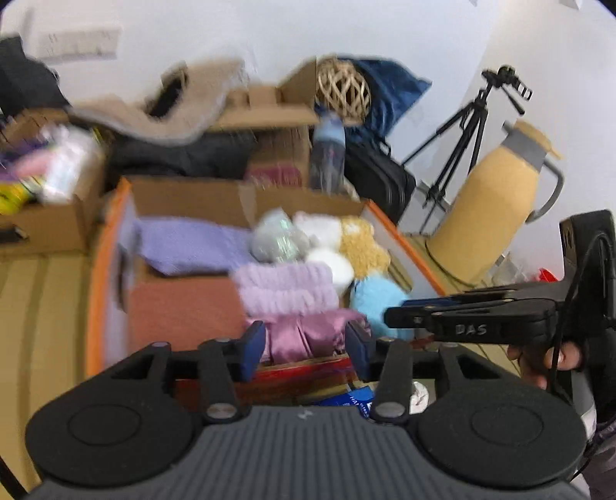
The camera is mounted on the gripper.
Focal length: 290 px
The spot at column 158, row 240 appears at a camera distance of 25 cm.
